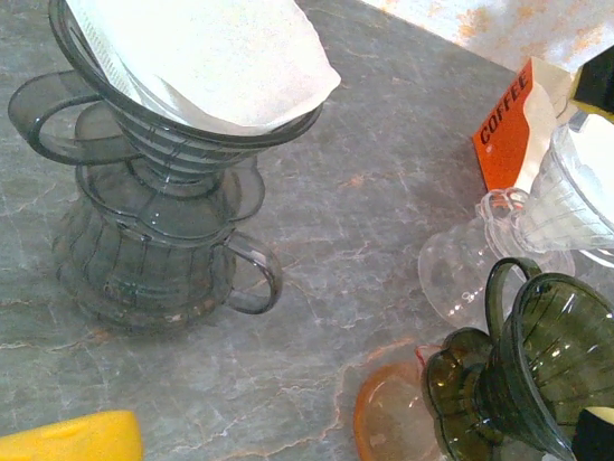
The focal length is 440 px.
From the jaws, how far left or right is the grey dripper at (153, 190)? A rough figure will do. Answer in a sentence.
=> The lateral move that lines the hand up with the grey dripper at (153, 190) is 4 in to the left.
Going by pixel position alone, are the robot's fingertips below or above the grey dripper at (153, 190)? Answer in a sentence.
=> In the picture, the robot's fingertips are below the grey dripper at (153, 190).
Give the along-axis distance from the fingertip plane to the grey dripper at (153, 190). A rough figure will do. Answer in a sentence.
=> The forward distance from the fingertips along the tool axis to the grey dripper at (153, 190) is 6 in.
